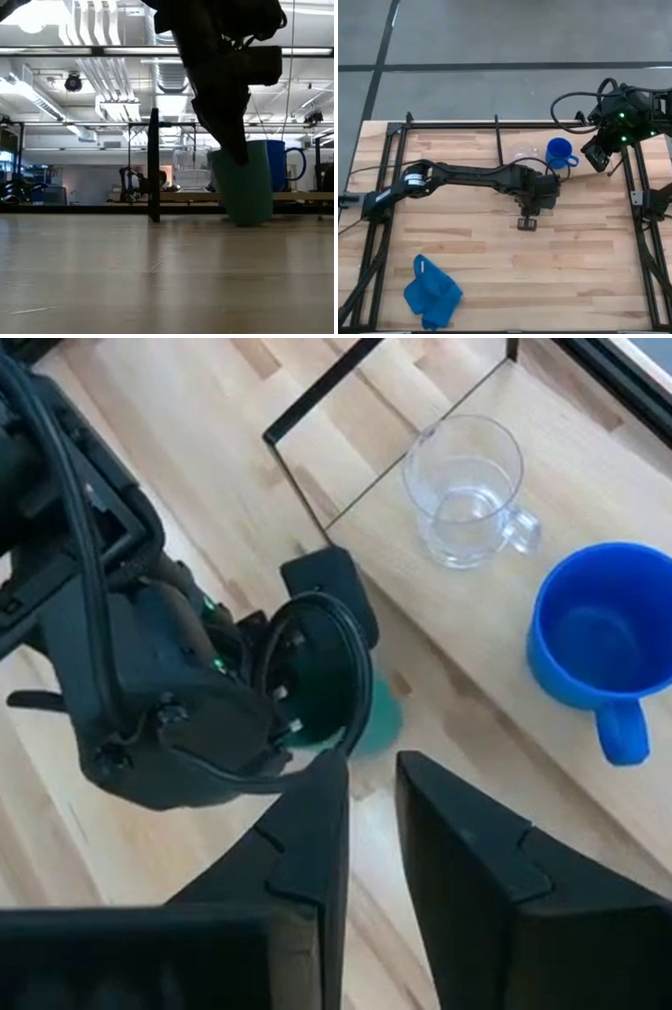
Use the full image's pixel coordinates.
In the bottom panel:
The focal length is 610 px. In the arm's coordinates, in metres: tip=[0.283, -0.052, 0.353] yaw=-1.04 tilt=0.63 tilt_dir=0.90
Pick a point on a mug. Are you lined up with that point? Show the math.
Mug: pixel (620, 619)
Going straight down, the gripper lands at: (464, 803)
Offset right in the image ≈ 0.108 m
Offset up in the image ≈ 0.120 m
Image right, in the arm's axes = (cos(yaw), sin(yaw)) = (cos(-1.04), sin(-1.04)) = (0.506, -0.862)
Image up, in the arm's axes = (-sin(yaw), cos(yaw)) = (0.862, 0.506)
Move = offset right × image right + offset up × image up = 0.108 × (0.506, -0.862) + 0.120 × (0.862, 0.506) = (0.158, -0.032) m
Goal = tip + move = (0.283, -0.052) + (0.158, -0.032) = (0.441, -0.084) m
Length of the move = √(0.158² + (-0.032)²) = 0.161 m
Lined up (within 0.02 m)? 0.161 ≥ 0.02, so no
